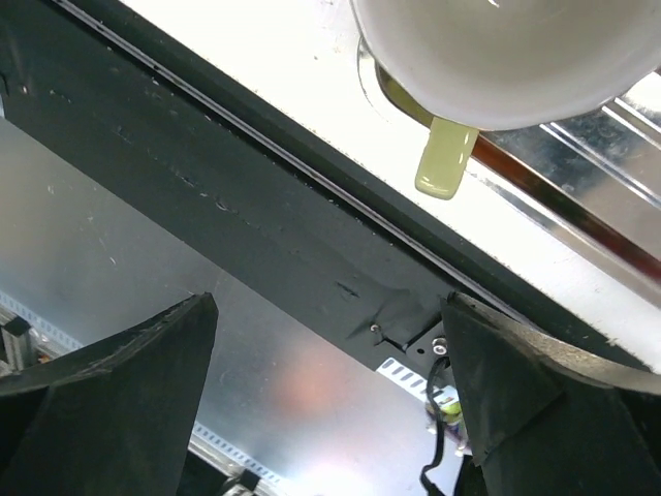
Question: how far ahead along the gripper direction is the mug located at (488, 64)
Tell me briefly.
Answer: 0.03 m or so.

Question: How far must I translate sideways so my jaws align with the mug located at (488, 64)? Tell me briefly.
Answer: It's 0.04 m to the right.

